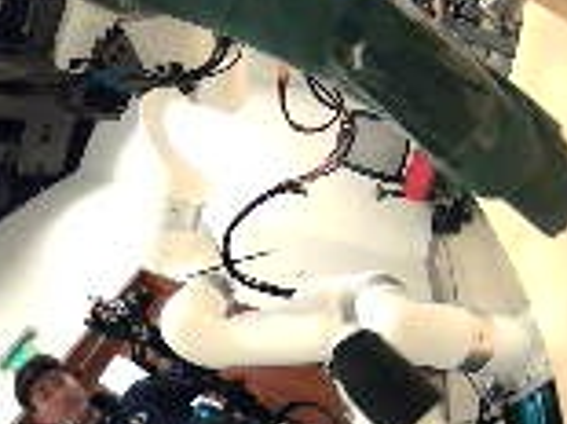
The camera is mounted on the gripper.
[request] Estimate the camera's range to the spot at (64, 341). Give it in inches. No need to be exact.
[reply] 44 inches
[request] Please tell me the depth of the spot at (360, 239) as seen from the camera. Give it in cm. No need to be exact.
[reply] 215 centimeters
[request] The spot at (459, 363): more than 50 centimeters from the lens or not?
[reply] No
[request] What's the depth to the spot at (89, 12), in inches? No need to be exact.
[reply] 3 inches
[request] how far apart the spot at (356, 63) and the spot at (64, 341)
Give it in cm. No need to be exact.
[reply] 176 centimeters
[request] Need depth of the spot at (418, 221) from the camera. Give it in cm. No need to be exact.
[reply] 225 centimeters
